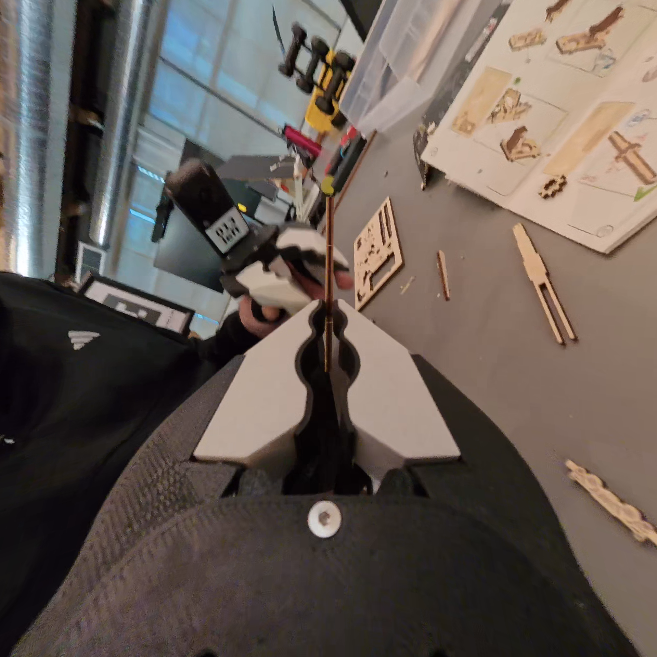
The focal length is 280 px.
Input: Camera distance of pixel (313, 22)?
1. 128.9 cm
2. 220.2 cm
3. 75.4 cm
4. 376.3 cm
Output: 4.
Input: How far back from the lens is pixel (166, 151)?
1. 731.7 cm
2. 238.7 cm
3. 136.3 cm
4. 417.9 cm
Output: 4.
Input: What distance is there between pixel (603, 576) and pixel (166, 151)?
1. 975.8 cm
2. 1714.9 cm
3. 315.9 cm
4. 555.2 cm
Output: 4.
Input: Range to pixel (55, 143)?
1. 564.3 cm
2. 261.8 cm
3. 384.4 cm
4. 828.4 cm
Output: 2.
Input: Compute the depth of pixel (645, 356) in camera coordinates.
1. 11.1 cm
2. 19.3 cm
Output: 1.
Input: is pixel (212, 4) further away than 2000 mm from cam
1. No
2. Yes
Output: 2.
